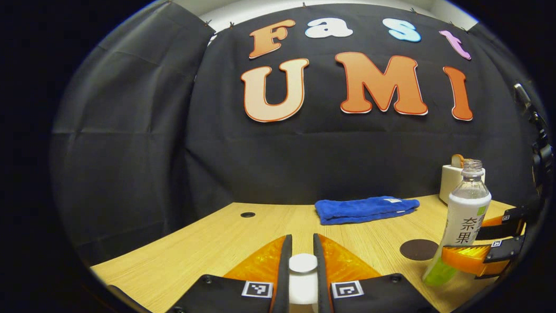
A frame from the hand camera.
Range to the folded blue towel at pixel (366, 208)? 49.3 cm or so.
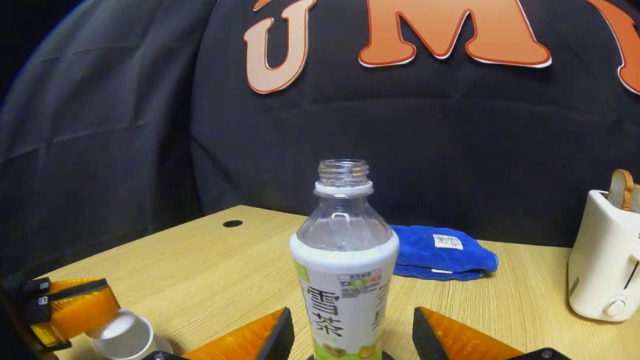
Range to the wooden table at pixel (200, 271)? 38.3 cm or so.
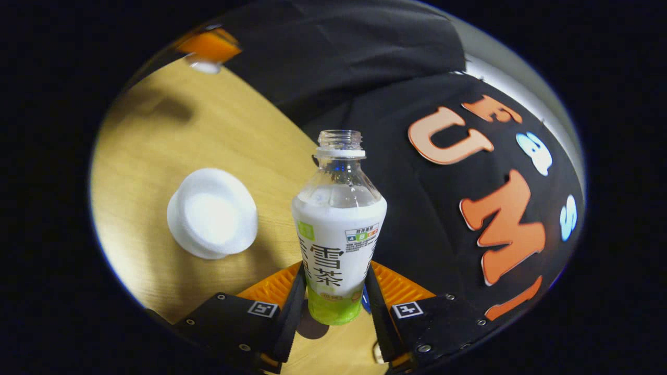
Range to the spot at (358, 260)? 8.9 cm or so.
